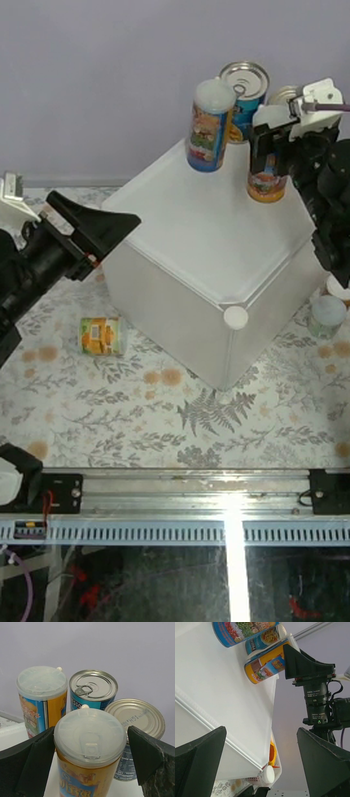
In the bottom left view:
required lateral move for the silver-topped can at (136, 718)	right
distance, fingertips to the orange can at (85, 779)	4.9cm
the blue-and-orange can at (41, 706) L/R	left
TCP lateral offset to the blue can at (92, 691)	left 0.1cm
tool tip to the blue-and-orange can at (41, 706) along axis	3.8cm
